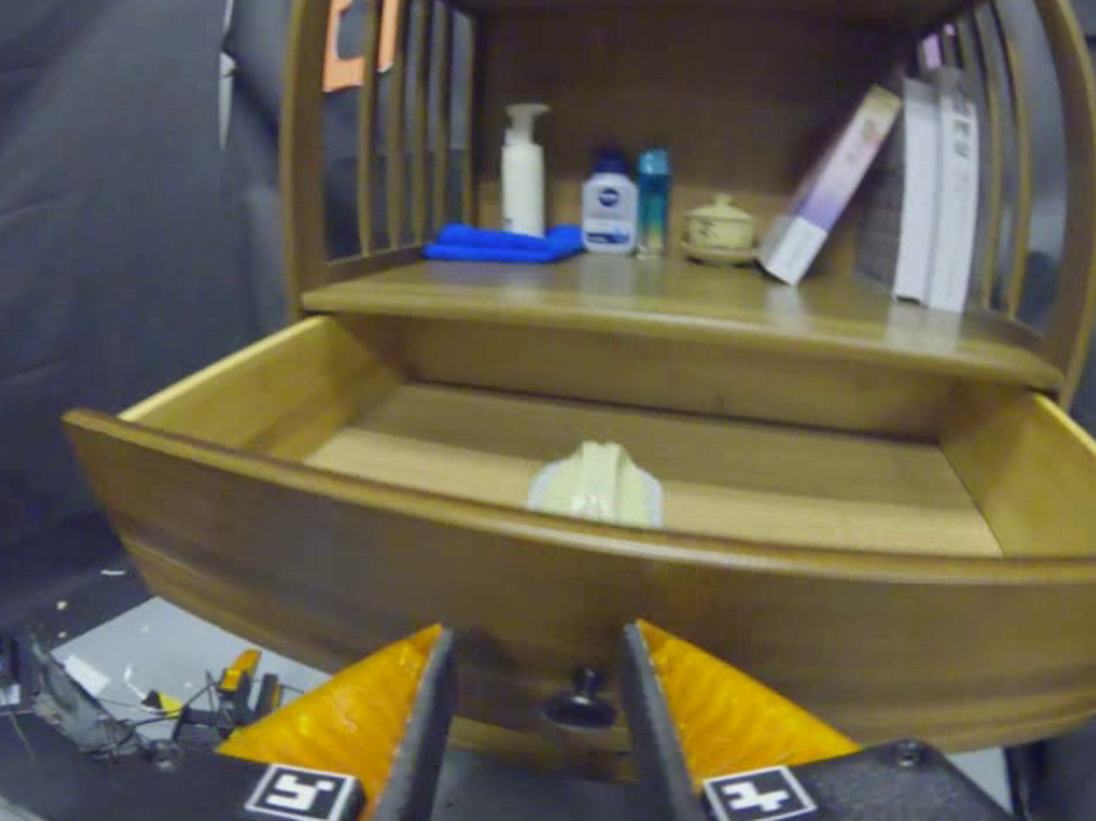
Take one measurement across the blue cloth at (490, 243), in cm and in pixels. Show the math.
Actual span: about 15.8 cm
Edge pixels: (429, 243), (583, 245)
Apparent span = sqrt((583 - 429)^2 + (245 - 243)^2) = 154 px
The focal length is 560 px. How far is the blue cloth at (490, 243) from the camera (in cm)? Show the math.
Depth = focal length * actual span / apparent span = 560 * 15.8 / 154 = 57.5 cm
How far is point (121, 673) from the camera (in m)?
0.67
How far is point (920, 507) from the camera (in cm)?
31.8
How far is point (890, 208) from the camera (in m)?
0.42
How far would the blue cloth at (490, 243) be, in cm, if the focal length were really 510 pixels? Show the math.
Depth = focal length * actual span / apparent span = 510 * 15.8 / 154 = 52.3 cm
